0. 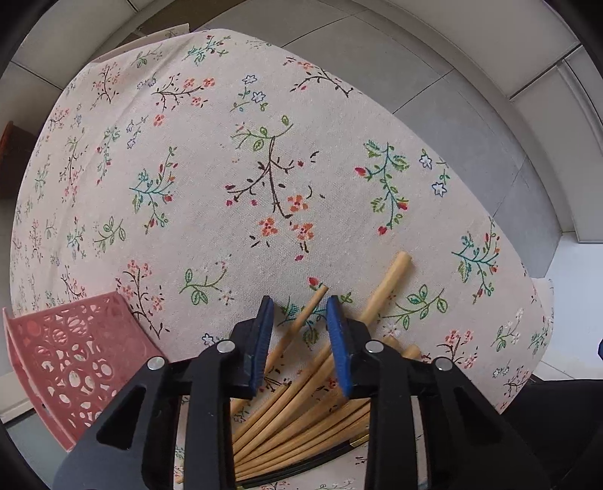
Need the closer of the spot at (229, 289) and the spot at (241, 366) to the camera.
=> The spot at (241, 366)
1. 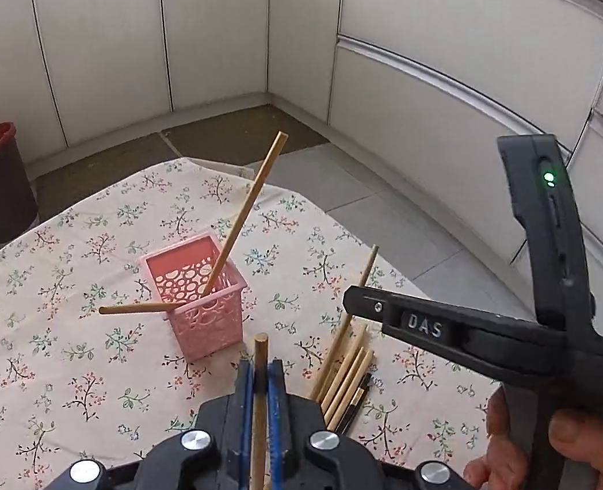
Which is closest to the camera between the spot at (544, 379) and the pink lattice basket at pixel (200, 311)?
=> The spot at (544, 379)
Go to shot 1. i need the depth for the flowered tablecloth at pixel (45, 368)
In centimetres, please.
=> Approx. 30.7 centimetres
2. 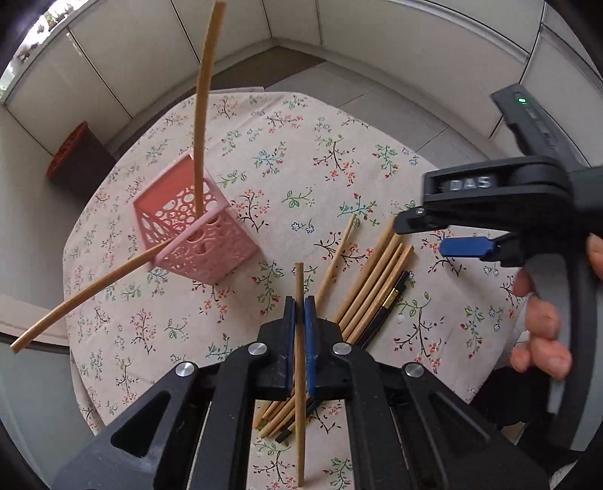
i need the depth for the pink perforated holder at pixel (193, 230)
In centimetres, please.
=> Approx. 14.2 centimetres
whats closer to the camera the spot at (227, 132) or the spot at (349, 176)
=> The spot at (349, 176)
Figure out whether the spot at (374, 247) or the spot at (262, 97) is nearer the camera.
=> The spot at (374, 247)
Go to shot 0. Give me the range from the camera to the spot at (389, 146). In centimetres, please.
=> Approx. 12.1 centimetres
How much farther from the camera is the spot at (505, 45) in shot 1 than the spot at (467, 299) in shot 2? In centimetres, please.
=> 37.1 centimetres
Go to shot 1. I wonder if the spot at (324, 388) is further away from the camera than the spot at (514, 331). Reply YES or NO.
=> YES
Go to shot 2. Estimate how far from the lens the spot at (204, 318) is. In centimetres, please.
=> Approx. 22.2 centimetres
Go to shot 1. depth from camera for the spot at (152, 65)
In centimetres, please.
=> Approx. 102.7 centimetres
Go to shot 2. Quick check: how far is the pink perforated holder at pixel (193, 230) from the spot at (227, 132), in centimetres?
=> Approx. 24.2 centimetres
